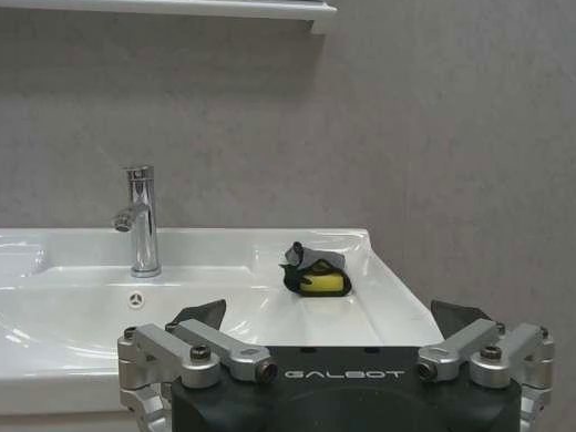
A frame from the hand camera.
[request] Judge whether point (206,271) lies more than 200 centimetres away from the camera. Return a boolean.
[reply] False
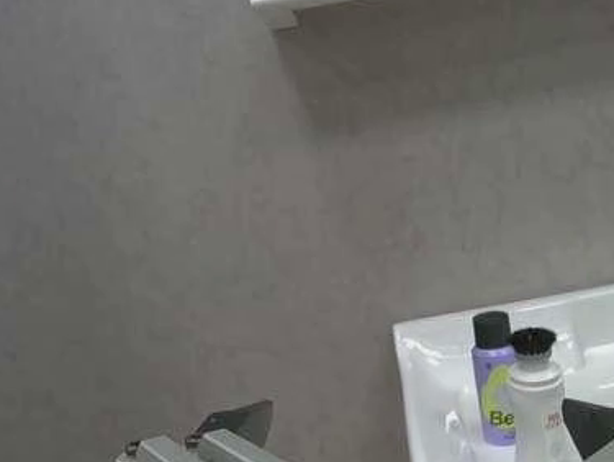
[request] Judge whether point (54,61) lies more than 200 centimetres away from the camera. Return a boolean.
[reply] False
